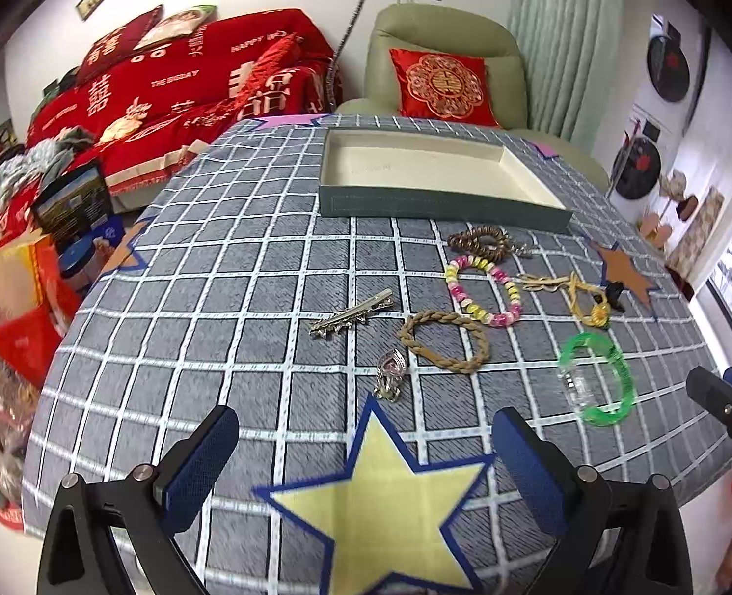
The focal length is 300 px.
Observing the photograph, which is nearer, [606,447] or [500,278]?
[606,447]

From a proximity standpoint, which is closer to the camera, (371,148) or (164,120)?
(371,148)

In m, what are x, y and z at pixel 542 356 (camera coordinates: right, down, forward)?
(0.130, 0.041, 0.192)

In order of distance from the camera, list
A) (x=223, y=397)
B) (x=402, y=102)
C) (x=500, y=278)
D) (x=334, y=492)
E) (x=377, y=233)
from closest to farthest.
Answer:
(x=334, y=492), (x=223, y=397), (x=500, y=278), (x=377, y=233), (x=402, y=102)

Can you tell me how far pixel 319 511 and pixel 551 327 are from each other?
21.2 cm

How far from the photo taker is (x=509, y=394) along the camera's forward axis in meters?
0.171

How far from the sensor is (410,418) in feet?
0.528

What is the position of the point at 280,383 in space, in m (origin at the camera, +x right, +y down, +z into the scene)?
(-0.052, 0.051, 0.171)

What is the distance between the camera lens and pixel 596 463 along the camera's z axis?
0.136m

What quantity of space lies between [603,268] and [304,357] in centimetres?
34.1

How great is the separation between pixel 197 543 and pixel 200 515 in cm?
1.7

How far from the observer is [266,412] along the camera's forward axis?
0.158 metres

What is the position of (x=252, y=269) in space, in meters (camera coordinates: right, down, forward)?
(-0.093, -0.024, 0.236)

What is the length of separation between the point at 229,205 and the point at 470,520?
1.161ft

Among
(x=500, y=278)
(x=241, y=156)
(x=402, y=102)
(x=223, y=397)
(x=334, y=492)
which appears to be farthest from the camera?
(x=402, y=102)

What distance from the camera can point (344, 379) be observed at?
175 millimetres

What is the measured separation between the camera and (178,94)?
1.136 metres

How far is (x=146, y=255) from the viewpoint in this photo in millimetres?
244

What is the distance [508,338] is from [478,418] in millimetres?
70

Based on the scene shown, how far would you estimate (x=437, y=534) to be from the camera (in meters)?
0.116

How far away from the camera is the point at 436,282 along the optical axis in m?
0.235

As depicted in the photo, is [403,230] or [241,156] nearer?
[403,230]

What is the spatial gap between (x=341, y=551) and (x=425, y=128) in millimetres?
639
